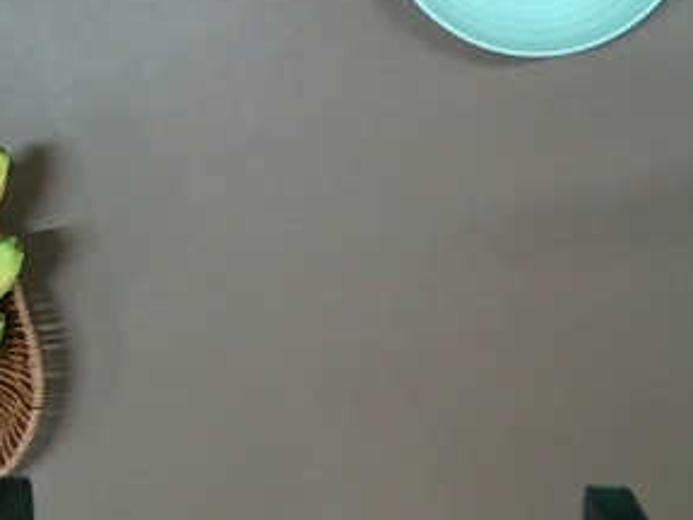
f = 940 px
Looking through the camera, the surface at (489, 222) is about 61 cm away.
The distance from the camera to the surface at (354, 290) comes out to 63 cm.
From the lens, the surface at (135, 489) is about 67 cm away.
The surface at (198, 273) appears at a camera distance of 63 cm.
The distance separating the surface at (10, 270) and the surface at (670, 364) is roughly 43 cm.
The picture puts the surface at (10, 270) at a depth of 58 cm.
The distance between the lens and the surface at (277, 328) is 63 cm.
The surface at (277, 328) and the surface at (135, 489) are 16 cm apart.
